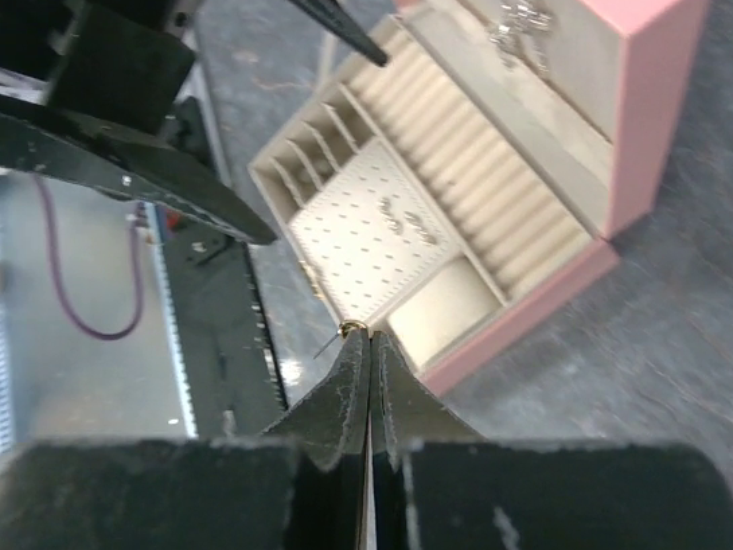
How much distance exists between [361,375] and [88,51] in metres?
0.158

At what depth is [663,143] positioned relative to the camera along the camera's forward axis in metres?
0.211

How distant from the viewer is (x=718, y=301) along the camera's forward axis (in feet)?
1.052

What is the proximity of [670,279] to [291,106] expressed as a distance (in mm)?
380

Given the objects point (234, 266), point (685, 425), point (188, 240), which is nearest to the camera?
point (685, 425)

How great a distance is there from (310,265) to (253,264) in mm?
161

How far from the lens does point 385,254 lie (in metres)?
0.364

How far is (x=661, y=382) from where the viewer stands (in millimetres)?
332

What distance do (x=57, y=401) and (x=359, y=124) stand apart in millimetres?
559

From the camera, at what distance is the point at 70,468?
0.034 metres

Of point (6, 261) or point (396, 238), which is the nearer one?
point (396, 238)

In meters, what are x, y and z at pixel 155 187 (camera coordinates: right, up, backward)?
(-0.072, 0.030, -0.180)

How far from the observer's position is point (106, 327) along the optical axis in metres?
0.650

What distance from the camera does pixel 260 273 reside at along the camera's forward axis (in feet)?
1.727

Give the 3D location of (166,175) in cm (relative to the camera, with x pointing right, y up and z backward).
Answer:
(-7.1, 3.5, -18.7)

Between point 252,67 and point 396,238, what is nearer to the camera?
point 396,238

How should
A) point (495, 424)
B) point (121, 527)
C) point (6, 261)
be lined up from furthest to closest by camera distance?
point (6, 261) → point (495, 424) → point (121, 527)

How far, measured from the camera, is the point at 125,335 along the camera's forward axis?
628 millimetres

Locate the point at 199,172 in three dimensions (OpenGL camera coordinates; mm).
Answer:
(-66, 41, -211)

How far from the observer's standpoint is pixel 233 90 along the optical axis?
0.585m

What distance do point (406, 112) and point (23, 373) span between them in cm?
67.0

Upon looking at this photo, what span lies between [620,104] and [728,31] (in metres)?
0.256

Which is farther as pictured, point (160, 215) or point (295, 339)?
point (160, 215)
